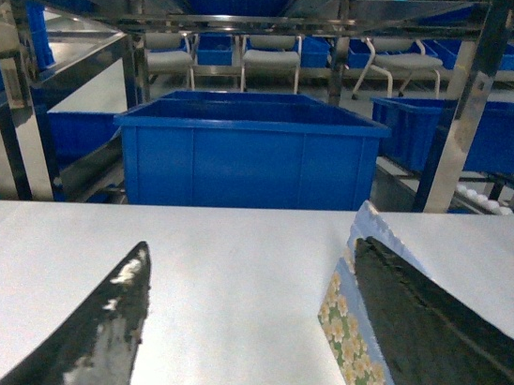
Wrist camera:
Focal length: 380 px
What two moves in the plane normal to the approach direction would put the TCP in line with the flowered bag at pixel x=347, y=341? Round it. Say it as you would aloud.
right eleven centimetres, down twenty-five centimetres
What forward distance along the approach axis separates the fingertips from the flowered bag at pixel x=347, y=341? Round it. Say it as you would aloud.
fourteen centimetres
